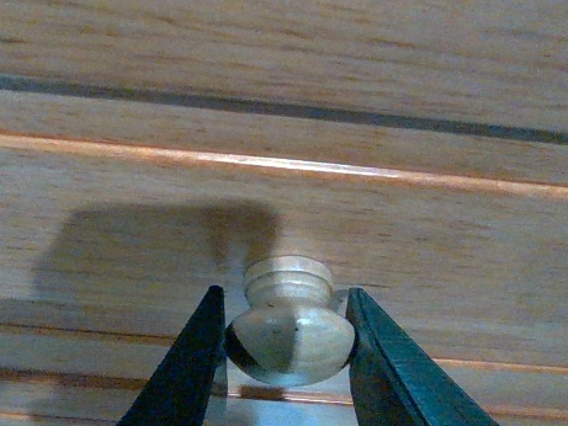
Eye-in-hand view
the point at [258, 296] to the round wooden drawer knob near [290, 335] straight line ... 1.1 centimeters.
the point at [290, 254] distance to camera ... 9.3 centimeters.
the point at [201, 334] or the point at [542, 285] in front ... The point at [201, 334].
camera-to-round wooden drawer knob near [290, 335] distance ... 8.3 centimeters.
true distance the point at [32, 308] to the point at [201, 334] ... 5.4 centimeters.
